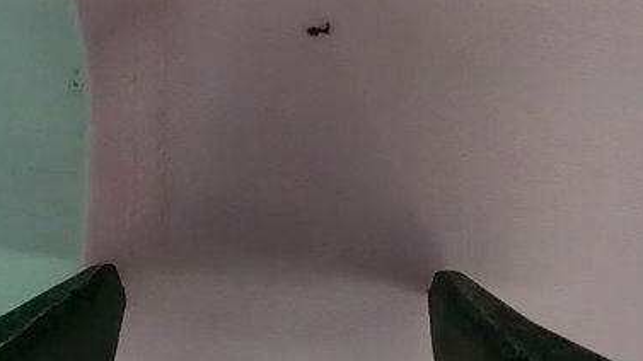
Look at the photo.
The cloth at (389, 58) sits thirteen centimetres from the camera.
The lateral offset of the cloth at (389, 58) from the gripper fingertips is two centimetres to the right.
